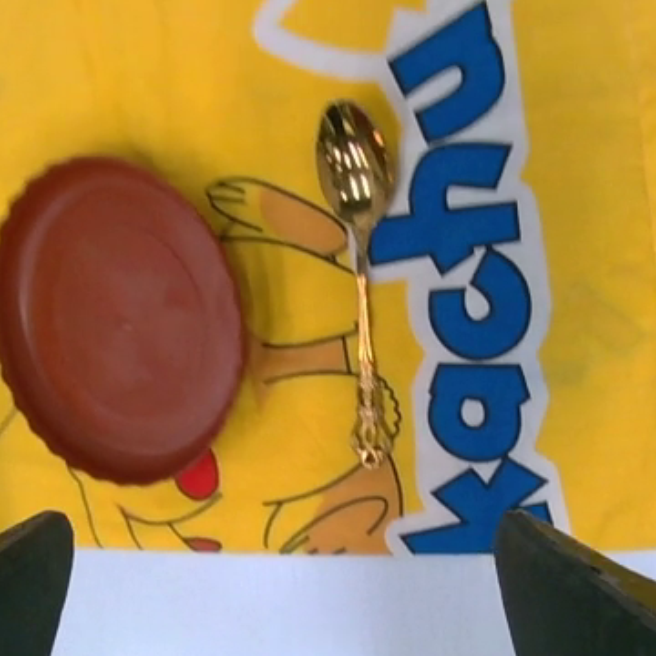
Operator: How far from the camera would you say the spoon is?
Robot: 29.7 centimetres.
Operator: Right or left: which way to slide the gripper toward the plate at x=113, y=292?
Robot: Left.
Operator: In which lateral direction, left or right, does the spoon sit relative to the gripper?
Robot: Right.
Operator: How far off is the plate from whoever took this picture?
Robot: 38.9 centimetres.
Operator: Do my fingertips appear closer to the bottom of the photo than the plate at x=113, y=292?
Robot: Yes.
